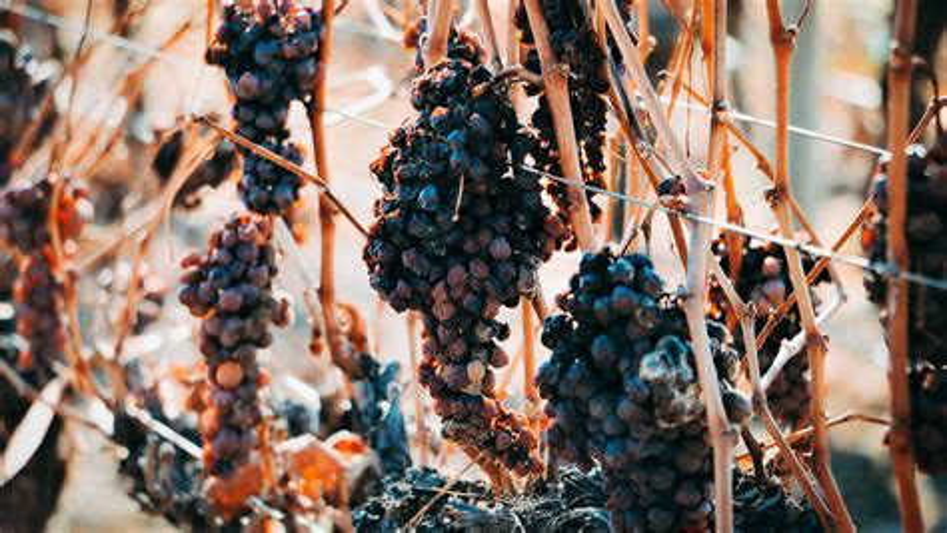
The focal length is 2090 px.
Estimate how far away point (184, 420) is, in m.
1.26
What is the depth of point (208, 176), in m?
1.24
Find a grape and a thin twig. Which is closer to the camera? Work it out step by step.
Grape: at (460, 242), depth ~ 85.3 cm
Thin twig: at (290, 168), depth ~ 94.7 cm
Compare the depths: 85.3 < 94.7
Answer: grape
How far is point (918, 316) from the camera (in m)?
0.77
